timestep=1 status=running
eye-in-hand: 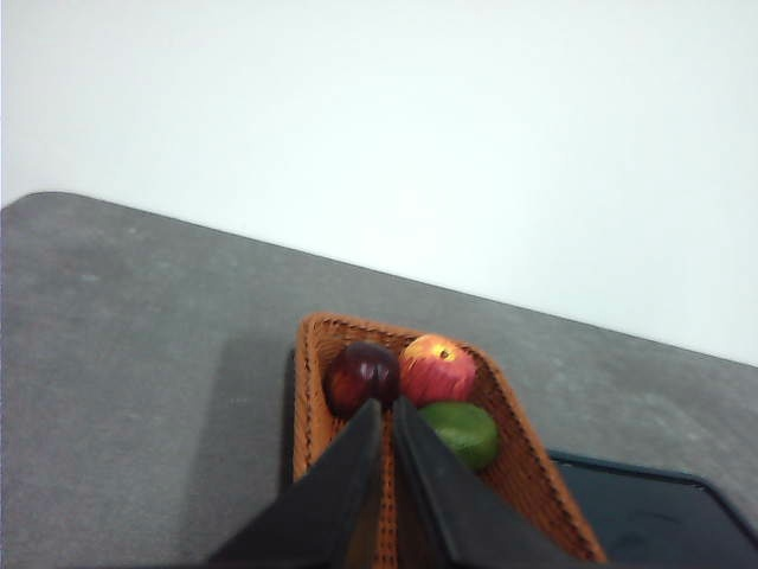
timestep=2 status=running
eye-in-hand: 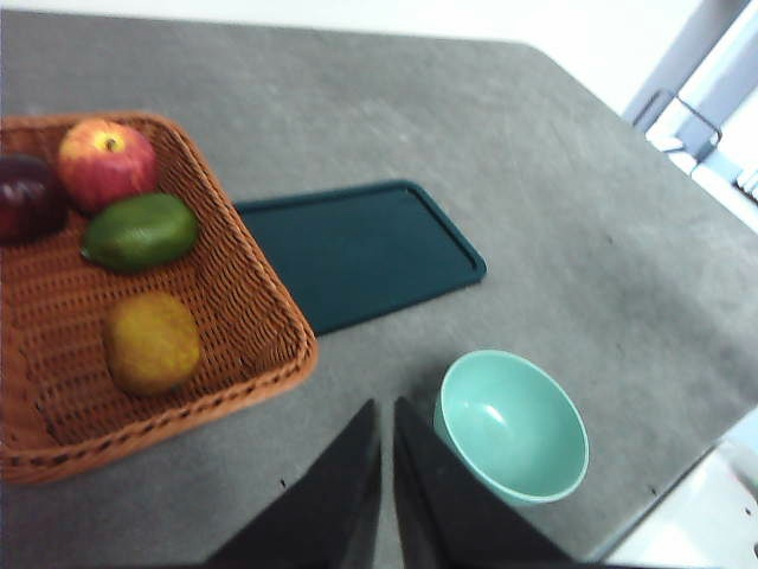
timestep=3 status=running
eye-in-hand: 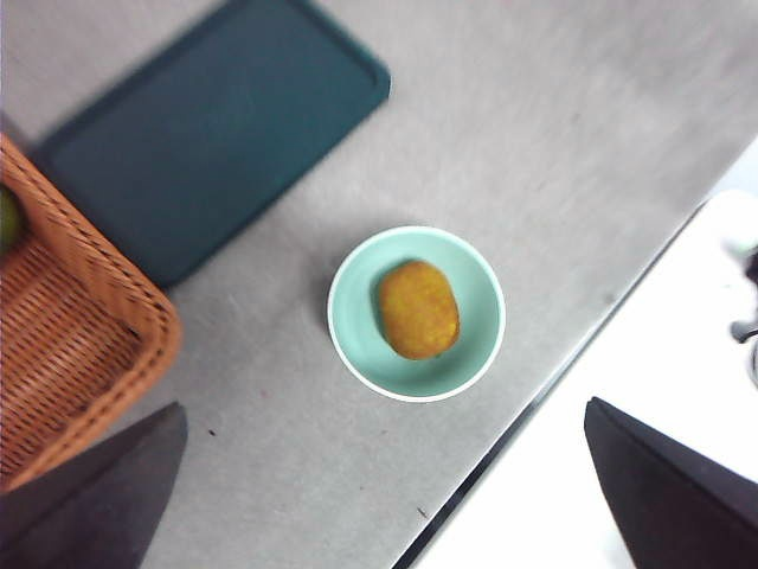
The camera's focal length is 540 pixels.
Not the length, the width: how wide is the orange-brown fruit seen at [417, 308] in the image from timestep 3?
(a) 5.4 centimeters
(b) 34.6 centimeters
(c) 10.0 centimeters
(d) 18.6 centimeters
a
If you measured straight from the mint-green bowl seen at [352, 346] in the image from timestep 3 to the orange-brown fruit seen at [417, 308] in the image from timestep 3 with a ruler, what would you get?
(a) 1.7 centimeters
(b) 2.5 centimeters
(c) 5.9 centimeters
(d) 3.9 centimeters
c
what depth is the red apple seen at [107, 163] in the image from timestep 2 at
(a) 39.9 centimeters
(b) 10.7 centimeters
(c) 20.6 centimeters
a
